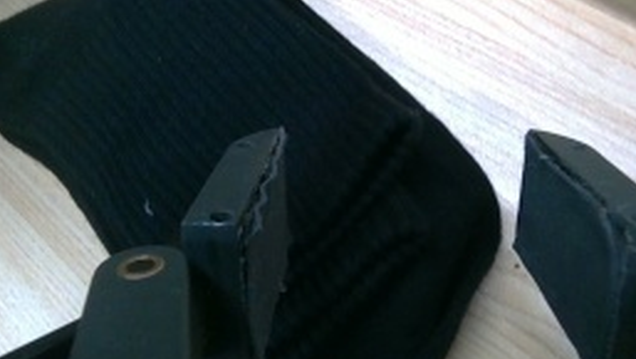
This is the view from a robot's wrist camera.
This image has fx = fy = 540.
> What depth does the camera see the spot at pixel (424, 97) at? Round it. Reply in plain English.
The z-distance from the camera to the spot at pixel (424, 97) is 15 centimeters.
> How far is the spot at pixel (318, 328) from me, looking through this camera? Round it. Reply in plain English.
The camera is separated from the spot at pixel (318, 328) by 13 centimeters.
> am i right that the spot at pixel (412, 179) is further from camera than the spot at pixel (6, 112)
Answer yes or no.
no
> How far is the spot at pixel (85, 209) located from the spot at pixel (570, 23)? Round it. Reply in plain English.
The spot at pixel (85, 209) and the spot at pixel (570, 23) sit about 14 centimeters from each other.
> How far is the spot at pixel (412, 179) away from the spot at pixel (424, 97)? Round it. Reply in plain English.
As the crow flies, the spot at pixel (412, 179) to the spot at pixel (424, 97) is 3 centimeters.
